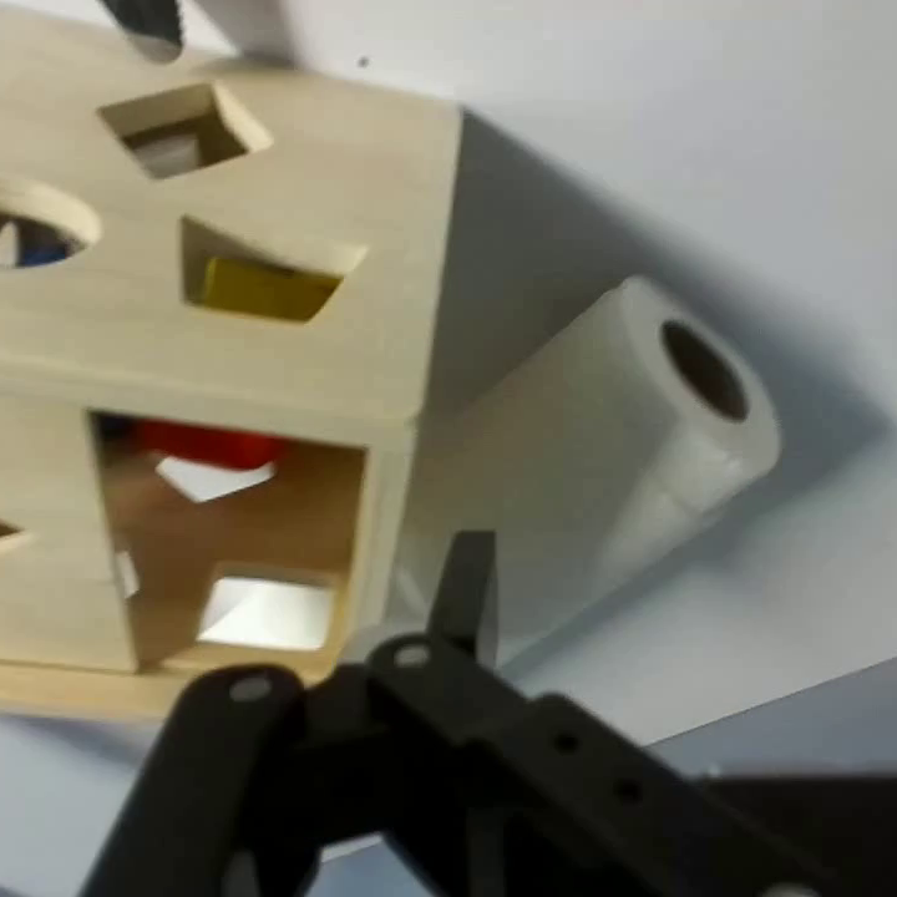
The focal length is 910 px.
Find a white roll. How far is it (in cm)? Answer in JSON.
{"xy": [564, 450], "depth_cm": 30.4}
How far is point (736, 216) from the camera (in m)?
0.31
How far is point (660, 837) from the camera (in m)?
0.08
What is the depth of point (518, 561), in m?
0.33
